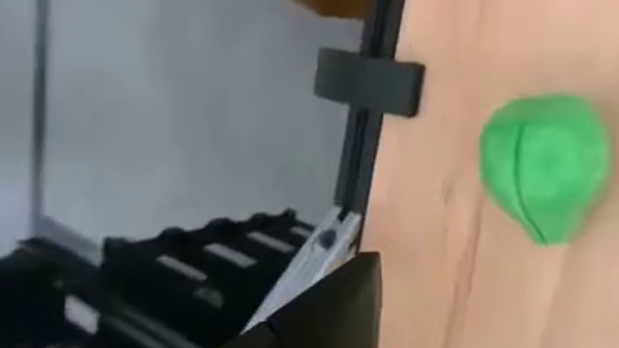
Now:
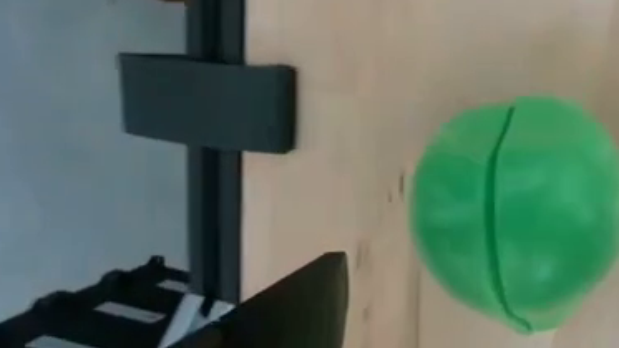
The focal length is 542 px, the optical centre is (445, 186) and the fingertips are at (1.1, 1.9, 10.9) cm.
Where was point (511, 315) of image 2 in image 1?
[533, 225]
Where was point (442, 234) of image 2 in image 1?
[495, 169]
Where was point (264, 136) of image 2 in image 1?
[400, 105]
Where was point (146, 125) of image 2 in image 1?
[329, 91]
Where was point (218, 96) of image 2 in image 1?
[375, 79]
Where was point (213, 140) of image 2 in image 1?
[368, 104]
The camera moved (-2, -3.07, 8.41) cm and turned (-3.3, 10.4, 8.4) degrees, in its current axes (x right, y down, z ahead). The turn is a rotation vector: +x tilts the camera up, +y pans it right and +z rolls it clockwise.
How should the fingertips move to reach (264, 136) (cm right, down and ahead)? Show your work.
In image 1: (400, 105)
Lens distortion: small
Corrected for the turn = (400, 105) rotated by (3.3, -10.4, -8.4) degrees = (283, 85)
Disparity in y = 85 - 136 = -51 px
Pixels from centre = 85 - 186 = -101 px
Depth = (focal length · move down - pixels from centre · move ahead) / disparity = (542 · (-3.07) - (-101) · 8.41) / (-51) = (-1663.94 - (-849.41)) / (-51) = -814.53 / (-51) = 16.0 cm
Right of the camera = (x - centre x) · depth / focal length = (264 - 445) · 16.0 / 542 = -5.3 cm
Down from the camera = (y - centre y) · depth / focal length = (136 - 186) · 16.0 / 542 = -1.5 cm
From the fingertips = (right, down, depth) - fingertips = (-5.3, -1.5, 16.0) - (1.1, 1.9, 10.9) = (-6.4, -3.4, 5.1) cm
If I closed now, would that point be between the fingertips? no
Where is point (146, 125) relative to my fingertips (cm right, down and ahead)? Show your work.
In image 1: (329, 91)
Lens distortion: small
Corrected for the turn = (329, 91) rotated by (3.3, -10.4, -8.4) degrees = (203, 79)
Disparity in x = 203 - 146 = 57 px
Pixels from centre = 203 - 445 = -242 px
Depth = (focal length · move right - pixels from centre · move ahead) / disparity = (542 · (-2) - (-242) · 8.41) / 57 = (-1084 - (-2035.22)) / 57 = 951.22 / 57 = 16.7 cm
Right of the camera = (x - centre x) · depth / focal length = (146 - 445) · 16.7 / 542 = -9.2 cm
Down from the camera = (y - centre y) · depth / focal length = (125 - 186) · 16.7 / 542 = -1.9 cm
From the fingertips = (right, down, depth) - fingertips = (-9.2, -1.9, 16.7) - (1.1, 1.9, 10.9) = (-10.3, -3.8, 5.8) cm
If I closed now, would that point be between the fingertips? no
